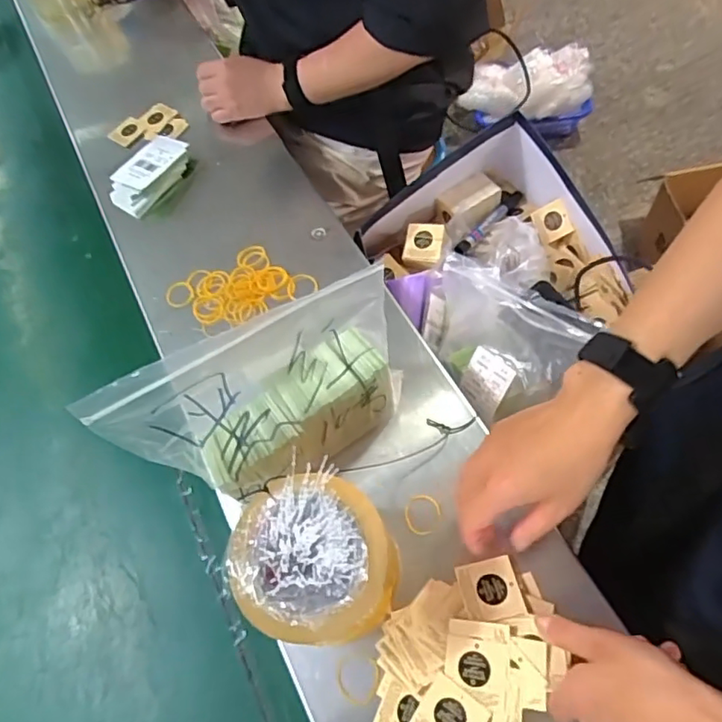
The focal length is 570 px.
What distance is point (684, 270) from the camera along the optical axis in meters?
0.341

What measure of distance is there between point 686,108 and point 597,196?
0.424 metres

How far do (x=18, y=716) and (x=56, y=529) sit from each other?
160 millimetres

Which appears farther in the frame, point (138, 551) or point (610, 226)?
point (610, 226)

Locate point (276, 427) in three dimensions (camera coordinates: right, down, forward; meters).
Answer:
(-0.066, 0.052, 0.448)

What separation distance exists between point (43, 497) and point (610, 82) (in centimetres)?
181.4

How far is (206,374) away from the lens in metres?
0.390

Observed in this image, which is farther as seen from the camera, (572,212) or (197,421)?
(572,212)

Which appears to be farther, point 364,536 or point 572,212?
point 572,212

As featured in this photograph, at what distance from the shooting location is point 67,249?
0.742 metres

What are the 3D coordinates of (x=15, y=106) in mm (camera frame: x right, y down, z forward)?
(-546, -403, 904)

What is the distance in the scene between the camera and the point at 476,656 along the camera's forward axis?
0.417 meters

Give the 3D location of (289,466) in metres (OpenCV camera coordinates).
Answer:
(-0.060, 0.088, 0.478)

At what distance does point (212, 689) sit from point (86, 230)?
1.864 ft

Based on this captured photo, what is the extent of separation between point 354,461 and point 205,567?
16.5 centimetres

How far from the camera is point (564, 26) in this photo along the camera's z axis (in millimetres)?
1923

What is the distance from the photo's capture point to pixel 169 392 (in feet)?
1.282

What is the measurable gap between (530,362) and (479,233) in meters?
0.248

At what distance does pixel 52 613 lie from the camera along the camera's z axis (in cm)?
53.0

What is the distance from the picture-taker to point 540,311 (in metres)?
0.528

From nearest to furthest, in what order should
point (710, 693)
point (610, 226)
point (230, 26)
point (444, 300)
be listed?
point (710, 693), point (444, 300), point (230, 26), point (610, 226)

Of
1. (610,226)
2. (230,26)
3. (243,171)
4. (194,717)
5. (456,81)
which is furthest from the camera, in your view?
(610,226)

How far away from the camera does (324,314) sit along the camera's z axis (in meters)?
0.415
